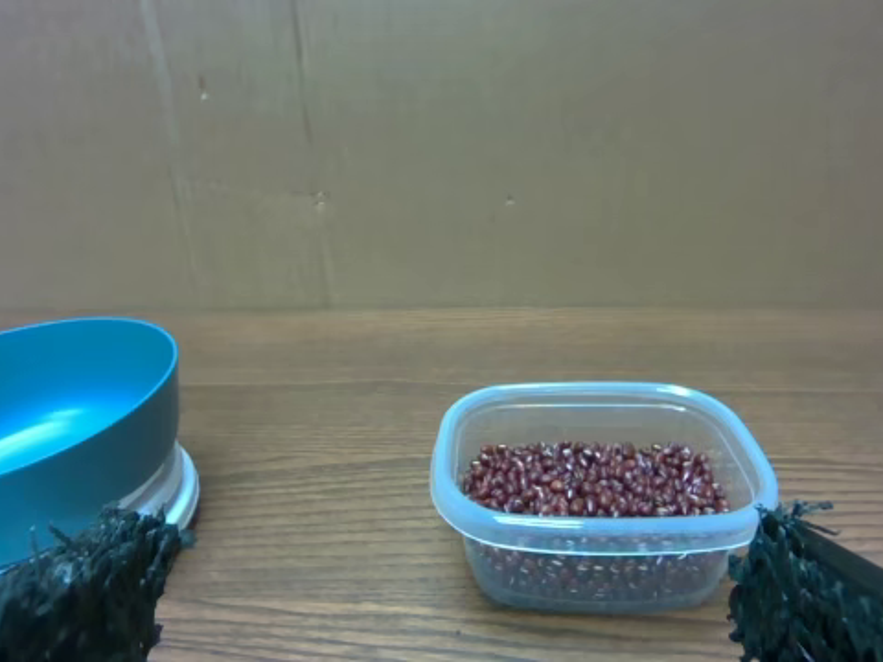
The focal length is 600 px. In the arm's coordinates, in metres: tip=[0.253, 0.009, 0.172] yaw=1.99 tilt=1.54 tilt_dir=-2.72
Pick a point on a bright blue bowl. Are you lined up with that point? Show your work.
Bright blue bowl: pixel (30, 416)
Spot straight below the gripper: below the image
Offset right in the image ~ -0.279 m
Offset up in the image ~ 0.239 m
Image right, in the arm's axes = (cos(yaw), sin(yaw)) = (cos(1.99), sin(1.99)) = (-0.407, 0.913)
Image up, in the arm's axes = (-sin(yaw), cos(yaw)) = (-0.913, -0.407)
Move = offset right * image right + offset up * image up = -0.279 * (-0.407, 0.913) + 0.239 * (-0.913, -0.407) = (-0.105, -0.352) m
Goal = tip + move = (0.253, 0.009) + (-0.105, -0.352) = (0.148, -0.343) m
Length of the move = sqrt((-0.105)**2 + (-0.352)**2) = 0.367 m
Lined up (within 0.02 m)? 0.367 >= 0.02, so no
